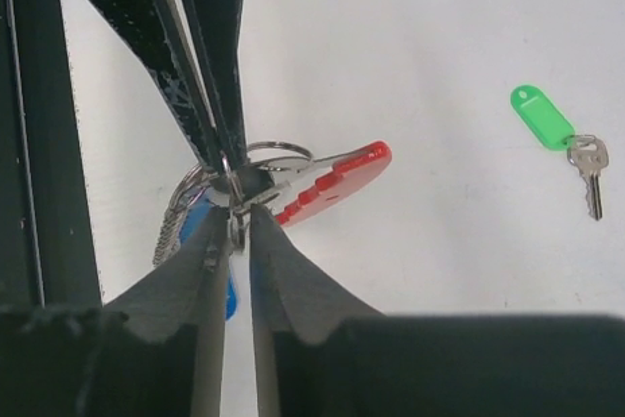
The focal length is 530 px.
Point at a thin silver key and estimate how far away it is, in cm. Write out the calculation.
Pixel: (586, 151)
Edge pixels: (587, 135), (587, 204)
Span in the image = 204 - 135 = 69 px
Actual span ≈ 4.4 cm
Depth = focal length · actual span / span in the image = 530 · 4.4 / 69 = 33.8 cm
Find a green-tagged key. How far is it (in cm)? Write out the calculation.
Pixel: (551, 127)
Edge pixels: (516, 88), (568, 147)
Span in the image = √((568 - 516)² + (147 - 88)²) = 79 px
Actual span ≈ 4.8 cm
Depth = focal length · actual span / span in the image = 530 · 4.8 / 79 = 32.2 cm
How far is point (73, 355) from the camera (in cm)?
3.2
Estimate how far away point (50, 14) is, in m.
0.357
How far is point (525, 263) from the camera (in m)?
0.306
